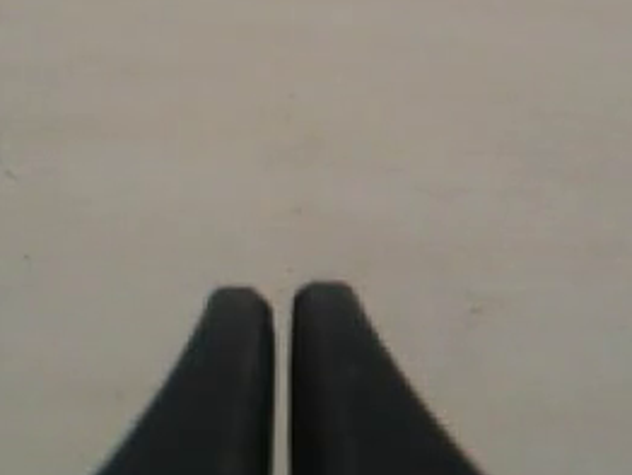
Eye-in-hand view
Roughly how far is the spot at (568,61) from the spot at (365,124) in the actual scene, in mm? 84 mm
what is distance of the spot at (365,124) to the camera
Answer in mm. 404 mm
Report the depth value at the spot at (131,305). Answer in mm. 342 mm
